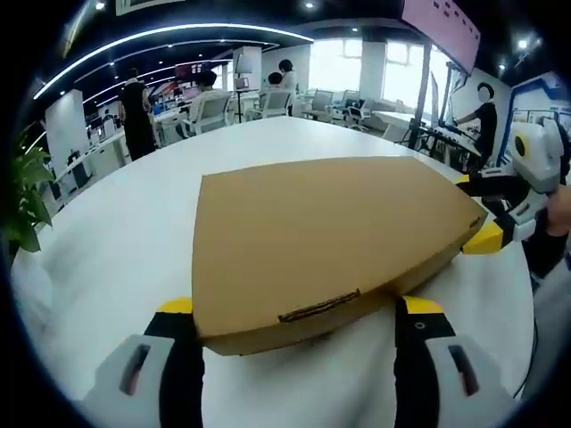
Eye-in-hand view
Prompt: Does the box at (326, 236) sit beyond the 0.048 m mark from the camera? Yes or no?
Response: Yes

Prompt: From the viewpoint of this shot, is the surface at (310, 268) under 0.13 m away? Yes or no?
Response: Yes

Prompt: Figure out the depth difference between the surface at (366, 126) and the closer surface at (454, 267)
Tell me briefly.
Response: 3.62 m behind.

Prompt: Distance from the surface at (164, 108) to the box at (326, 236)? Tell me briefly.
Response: About 5.53 m, straight-line.

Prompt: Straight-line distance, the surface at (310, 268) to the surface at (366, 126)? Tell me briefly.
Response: About 4.60 m apart.

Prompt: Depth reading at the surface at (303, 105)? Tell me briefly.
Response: About 3.69 m from the camera.

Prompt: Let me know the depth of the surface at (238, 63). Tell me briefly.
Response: About 2.26 m.

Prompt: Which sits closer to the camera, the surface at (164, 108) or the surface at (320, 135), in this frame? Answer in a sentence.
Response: The surface at (320, 135) is closer to the camera.

